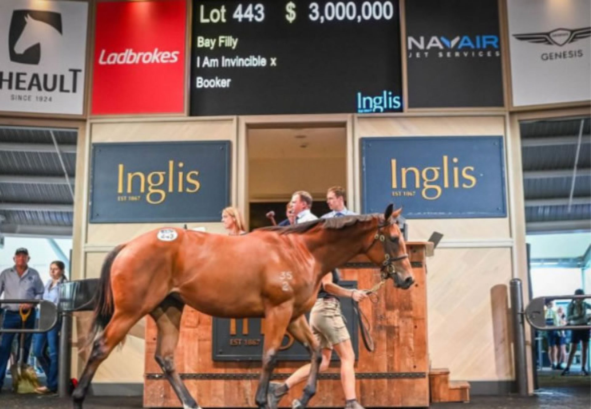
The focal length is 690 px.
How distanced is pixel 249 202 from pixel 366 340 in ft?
22.5

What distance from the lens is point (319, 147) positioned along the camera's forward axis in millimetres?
10398

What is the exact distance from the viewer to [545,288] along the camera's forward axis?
8.74 meters

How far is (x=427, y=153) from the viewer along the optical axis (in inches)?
298

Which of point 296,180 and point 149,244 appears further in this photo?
point 296,180

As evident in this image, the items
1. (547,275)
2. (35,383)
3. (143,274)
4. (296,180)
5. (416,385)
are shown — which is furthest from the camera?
(296,180)

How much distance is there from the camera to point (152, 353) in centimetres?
573

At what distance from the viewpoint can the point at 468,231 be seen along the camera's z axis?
291 inches

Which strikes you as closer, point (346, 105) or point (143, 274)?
point (143, 274)

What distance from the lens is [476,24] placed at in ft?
25.3

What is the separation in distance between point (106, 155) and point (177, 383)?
3582 mm

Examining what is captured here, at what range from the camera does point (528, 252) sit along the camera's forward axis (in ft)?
25.3

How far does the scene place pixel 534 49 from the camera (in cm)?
757

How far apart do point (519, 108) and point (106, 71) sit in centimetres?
460

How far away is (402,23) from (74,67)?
12.2ft

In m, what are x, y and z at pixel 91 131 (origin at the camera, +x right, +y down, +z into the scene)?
(-2.29, -0.81, 7.74)

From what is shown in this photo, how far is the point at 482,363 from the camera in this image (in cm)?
717

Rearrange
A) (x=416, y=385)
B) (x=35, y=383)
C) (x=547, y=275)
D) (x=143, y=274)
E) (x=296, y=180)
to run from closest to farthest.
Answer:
(x=143, y=274), (x=416, y=385), (x=35, y=383), (x=547, y=275), (x=296, y=180)

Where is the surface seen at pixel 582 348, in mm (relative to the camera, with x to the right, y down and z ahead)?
(3987, 1999, 9602)

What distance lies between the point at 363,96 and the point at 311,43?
34.0 inches

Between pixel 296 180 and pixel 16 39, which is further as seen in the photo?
pixel 296 180

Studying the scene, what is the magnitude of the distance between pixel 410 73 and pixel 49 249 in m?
5.33

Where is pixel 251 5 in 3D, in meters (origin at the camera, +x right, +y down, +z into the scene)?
(-0.50, -2.30, 7.94)
